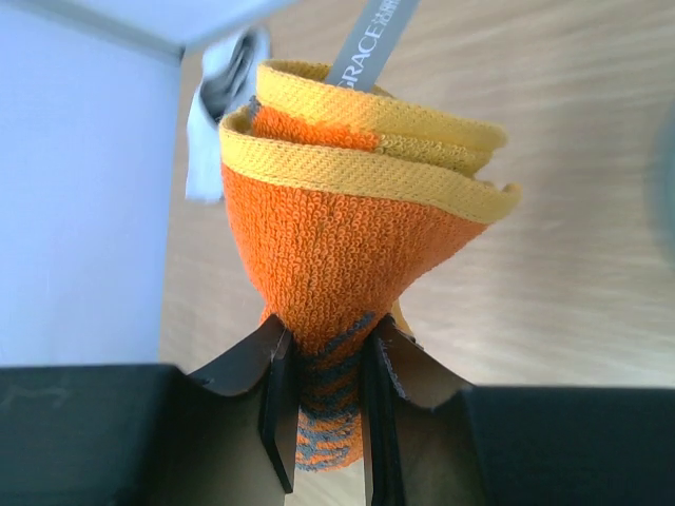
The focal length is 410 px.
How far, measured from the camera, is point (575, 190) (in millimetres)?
288

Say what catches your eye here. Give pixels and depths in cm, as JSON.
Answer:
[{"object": "towel", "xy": [348, 242], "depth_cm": 8.6}]

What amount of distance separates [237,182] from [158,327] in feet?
2.594

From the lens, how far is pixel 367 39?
10.9 centimetres

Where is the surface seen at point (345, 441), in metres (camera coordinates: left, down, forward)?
(-0.002, 0.055, 0.121)

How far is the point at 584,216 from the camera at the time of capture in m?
0.283

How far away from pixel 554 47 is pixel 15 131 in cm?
76.5

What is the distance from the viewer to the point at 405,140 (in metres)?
0.084

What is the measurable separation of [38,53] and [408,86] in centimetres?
63.8

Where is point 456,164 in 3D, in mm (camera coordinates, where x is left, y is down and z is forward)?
(-25, -19, 89)

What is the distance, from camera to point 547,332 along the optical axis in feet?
0.975

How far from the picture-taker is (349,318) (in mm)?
99

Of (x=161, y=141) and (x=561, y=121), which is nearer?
(x=561, y=121)

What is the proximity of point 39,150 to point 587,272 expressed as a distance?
80.0 centimetres

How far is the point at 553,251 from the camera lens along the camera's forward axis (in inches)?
11.67

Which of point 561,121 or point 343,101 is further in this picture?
point 561,121

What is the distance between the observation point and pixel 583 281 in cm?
28.2

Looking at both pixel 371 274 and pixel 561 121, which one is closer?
pixel 371 274
